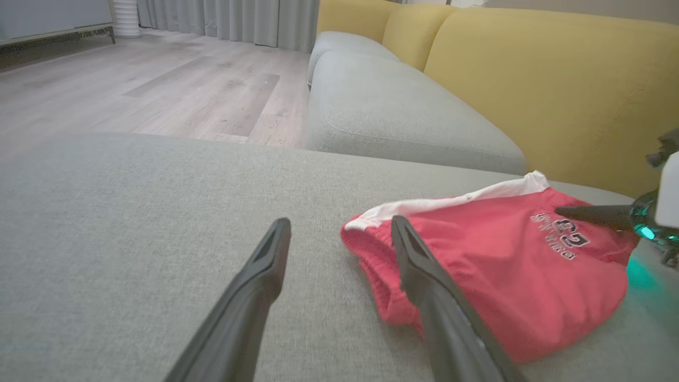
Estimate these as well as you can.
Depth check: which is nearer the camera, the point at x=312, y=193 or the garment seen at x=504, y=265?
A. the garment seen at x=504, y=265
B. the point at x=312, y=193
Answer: A. the garment seen at x=504, y=265
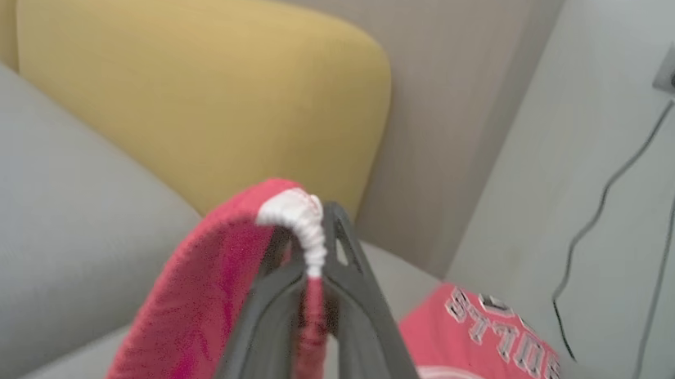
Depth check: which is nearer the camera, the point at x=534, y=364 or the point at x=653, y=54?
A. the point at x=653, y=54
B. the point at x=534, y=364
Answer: B. the point at x=534, y=364
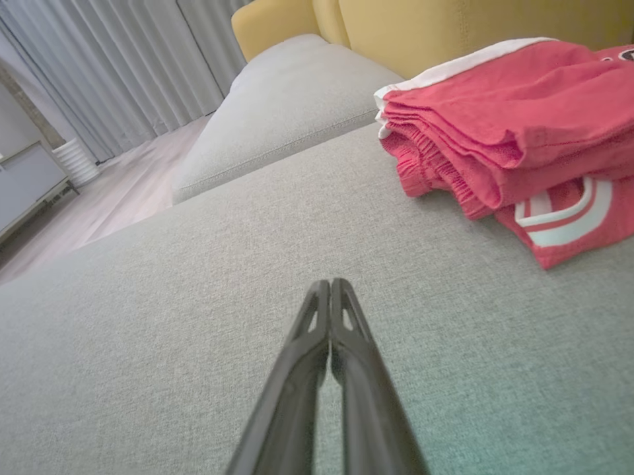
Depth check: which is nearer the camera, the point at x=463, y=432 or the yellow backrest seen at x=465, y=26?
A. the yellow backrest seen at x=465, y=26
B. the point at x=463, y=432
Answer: B. the point at x=463, y=432
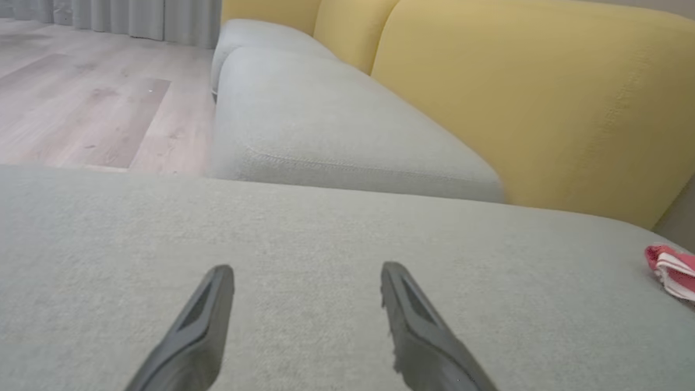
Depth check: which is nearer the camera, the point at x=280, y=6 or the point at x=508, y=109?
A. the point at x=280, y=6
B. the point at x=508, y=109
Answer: B. the point at x=508, y=109
